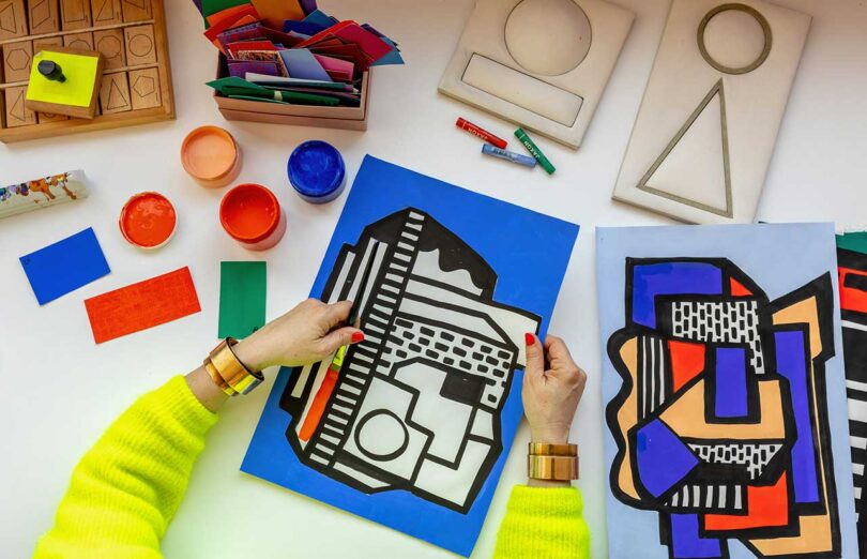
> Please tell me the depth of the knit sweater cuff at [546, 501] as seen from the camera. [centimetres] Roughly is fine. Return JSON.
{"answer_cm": 97}
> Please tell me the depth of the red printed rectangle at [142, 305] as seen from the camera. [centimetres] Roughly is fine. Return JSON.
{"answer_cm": 105}
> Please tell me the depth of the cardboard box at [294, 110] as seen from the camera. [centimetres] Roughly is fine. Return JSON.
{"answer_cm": 104}
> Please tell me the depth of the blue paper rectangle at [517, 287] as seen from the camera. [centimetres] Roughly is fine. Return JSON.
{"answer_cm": 105}
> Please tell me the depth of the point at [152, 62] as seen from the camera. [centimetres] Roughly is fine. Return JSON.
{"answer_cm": 107}
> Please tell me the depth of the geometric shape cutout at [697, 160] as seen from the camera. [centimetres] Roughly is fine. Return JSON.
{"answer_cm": 106}
